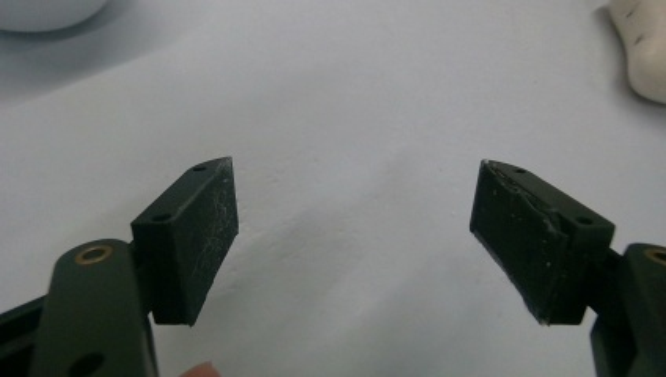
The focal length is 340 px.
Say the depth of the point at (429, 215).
Approx. 0.143 meters.

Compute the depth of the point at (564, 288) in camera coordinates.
Approx. 0.073 meters.

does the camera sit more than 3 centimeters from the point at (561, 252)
Yes.

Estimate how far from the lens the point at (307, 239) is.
Approx. 0.133 meters.

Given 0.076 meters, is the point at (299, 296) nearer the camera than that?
No.

